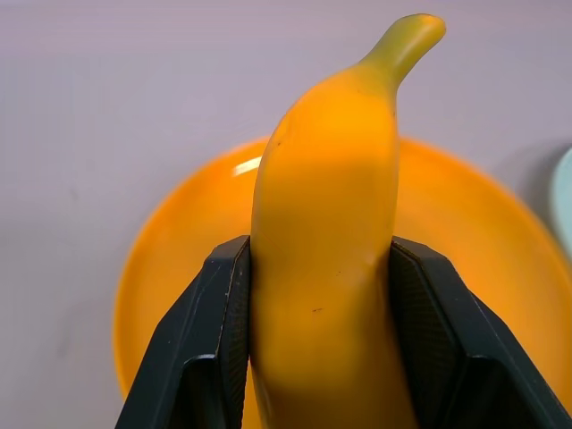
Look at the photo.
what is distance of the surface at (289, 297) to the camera approx. 82 millimetres
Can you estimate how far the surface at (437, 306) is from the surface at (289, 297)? approx. 32 millimetres
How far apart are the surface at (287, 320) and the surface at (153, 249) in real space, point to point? approx. 113 millimetres
